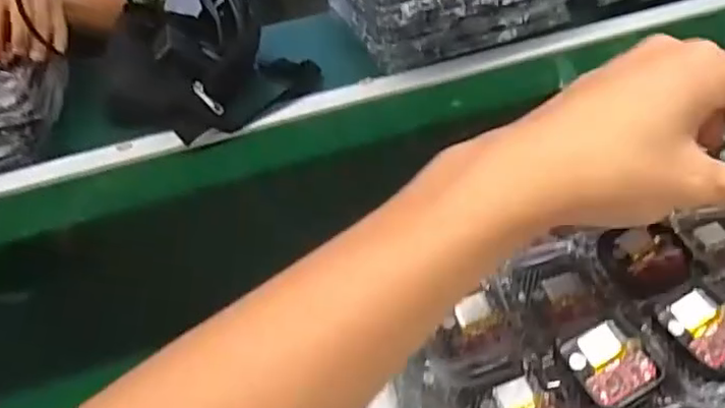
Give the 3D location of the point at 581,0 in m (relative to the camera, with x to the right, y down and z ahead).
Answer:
(0.300, -0.281, 0.847)

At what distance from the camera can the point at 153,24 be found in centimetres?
88.7

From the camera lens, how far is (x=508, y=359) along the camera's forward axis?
29.3 cm

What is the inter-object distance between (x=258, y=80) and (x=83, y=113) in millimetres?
260

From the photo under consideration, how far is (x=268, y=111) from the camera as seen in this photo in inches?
31.23

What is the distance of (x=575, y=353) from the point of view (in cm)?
27.5

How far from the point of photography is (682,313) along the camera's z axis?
10.87 inches

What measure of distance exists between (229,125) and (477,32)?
0.325m

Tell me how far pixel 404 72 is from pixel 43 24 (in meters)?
0.436

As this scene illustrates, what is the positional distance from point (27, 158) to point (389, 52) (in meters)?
0.422

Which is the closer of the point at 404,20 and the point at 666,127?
the point at 666,127

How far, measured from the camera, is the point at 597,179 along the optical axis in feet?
0.787

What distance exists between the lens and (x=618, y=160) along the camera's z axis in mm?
240

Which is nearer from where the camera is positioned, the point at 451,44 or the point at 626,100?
the point at 626,100

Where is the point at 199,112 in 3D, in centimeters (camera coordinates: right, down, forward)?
(-17.7, -10.4, 78.5)

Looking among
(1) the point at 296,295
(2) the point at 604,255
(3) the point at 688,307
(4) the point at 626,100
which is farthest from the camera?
(2) the point at 604,255

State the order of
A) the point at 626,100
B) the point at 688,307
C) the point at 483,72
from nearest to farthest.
the point at 626,100 → the point at 688,307 → the point at 483,72

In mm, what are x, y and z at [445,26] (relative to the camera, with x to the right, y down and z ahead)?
(106, -220, 797)

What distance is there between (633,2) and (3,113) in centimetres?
78.0

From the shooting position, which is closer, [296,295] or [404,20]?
[296,295]

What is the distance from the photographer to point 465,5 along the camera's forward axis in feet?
2.571

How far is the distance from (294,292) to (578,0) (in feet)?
2.527

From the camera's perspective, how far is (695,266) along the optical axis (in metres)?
0.301
